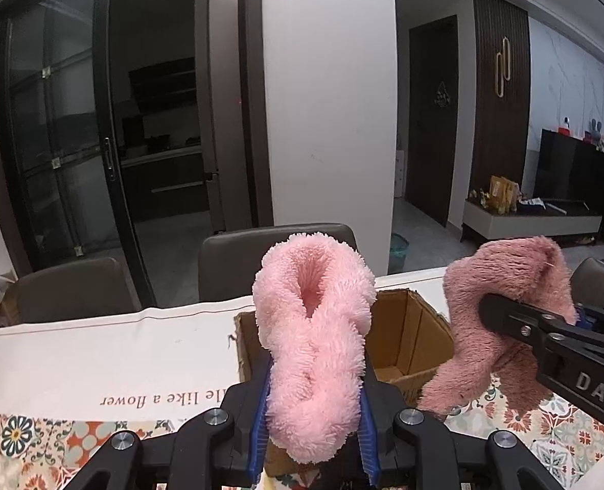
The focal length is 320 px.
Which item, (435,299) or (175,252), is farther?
(175,252)

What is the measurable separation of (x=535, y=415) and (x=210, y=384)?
0.52 m

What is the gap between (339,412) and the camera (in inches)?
3.25

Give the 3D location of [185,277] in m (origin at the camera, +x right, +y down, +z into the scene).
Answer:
(-0.845, 0.225, 2.166)

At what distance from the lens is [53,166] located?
3.992 ft

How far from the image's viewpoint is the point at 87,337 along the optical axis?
54.5 centimetres

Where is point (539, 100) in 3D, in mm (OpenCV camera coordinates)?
(2179, -1444, 2090)

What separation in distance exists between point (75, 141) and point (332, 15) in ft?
4.36

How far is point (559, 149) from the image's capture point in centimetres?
217.8

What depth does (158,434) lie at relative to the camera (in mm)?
354

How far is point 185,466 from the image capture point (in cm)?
5.3

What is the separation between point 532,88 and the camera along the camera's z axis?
2038mm

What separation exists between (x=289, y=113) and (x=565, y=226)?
279.9 cm

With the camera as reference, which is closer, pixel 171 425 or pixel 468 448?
pixel 468 448

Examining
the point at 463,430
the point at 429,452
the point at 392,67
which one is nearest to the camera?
the point at 429,452

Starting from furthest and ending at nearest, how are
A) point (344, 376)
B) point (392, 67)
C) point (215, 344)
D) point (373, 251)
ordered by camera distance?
point (373, 251)
point (392, 67)
point (215, 344)
point (344, 376)

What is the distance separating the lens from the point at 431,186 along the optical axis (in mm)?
3072

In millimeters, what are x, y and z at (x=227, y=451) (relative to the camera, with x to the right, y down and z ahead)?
(-19, 51, 64)

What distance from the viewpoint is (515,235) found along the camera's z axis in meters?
2.18

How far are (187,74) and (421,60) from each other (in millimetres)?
2481

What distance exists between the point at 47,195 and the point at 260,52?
4.279 ft

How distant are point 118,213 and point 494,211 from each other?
255.1 cm

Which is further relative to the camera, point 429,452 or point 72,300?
point 72,300
